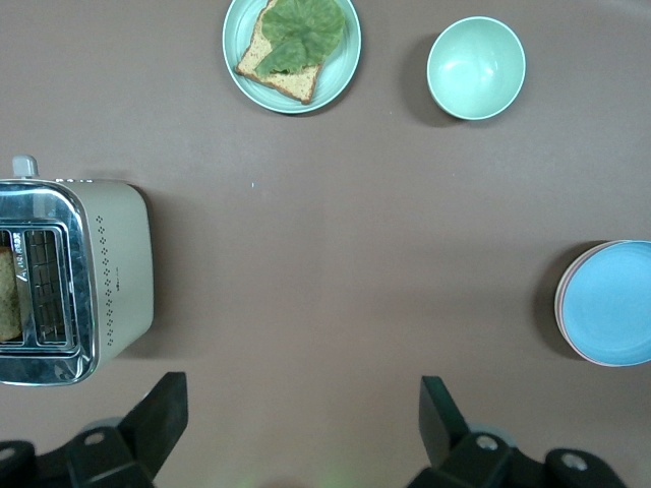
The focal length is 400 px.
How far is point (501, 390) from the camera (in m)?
0.658
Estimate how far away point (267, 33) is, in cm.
55.4
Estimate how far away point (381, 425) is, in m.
0.669
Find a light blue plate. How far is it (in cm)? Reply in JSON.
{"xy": [604, 292], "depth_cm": 61.7}
